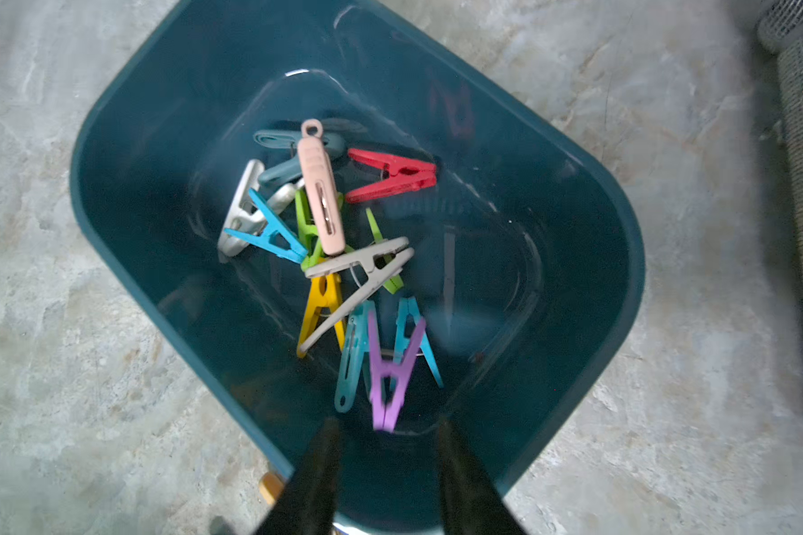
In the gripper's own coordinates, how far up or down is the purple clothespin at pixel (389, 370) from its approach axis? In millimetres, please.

The up/down offset of the purple clothespin at pixel (389, 370) from the tool axis, in the tool frame, is 30 mm down.

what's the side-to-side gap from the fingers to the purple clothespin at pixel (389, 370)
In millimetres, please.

5 mm to the right, roughly.

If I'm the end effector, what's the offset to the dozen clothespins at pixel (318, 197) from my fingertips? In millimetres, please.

34 mm to the left, 43 mm up and 102 mm forward, relative to the hand.

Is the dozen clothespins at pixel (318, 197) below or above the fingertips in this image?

In the image, the dozen clothespins at pixel (318, 197) is above the fingertips.

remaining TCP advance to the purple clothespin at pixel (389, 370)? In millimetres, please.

It's 56 mm.

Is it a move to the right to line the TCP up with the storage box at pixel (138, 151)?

Nope

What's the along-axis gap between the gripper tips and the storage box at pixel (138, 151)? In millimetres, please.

Looks like 125 mm.

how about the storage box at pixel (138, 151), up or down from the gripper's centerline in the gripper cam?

The answer is up.

